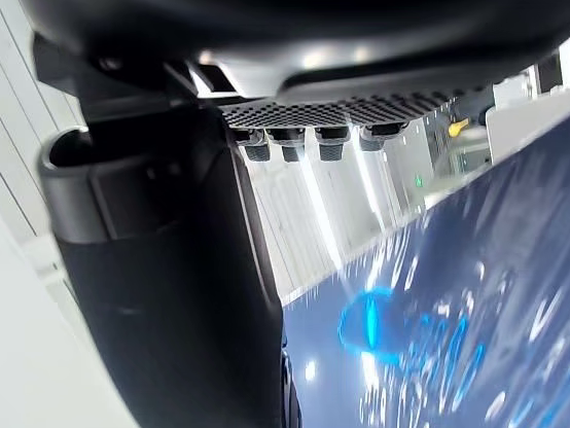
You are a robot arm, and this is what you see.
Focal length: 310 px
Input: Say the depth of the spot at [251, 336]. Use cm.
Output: The camera is 6.4 cm from the spot at [251, 336].
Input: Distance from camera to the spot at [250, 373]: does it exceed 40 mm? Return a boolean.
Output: true
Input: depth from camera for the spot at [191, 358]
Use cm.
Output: 5.7 cm.
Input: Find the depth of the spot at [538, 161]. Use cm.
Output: The spot at [538, 161] sits about 14.2 cm away.
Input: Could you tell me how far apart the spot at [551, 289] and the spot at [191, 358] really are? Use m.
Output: ~0.178 m
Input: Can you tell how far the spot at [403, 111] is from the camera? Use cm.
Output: 7.8 cm from the camera.
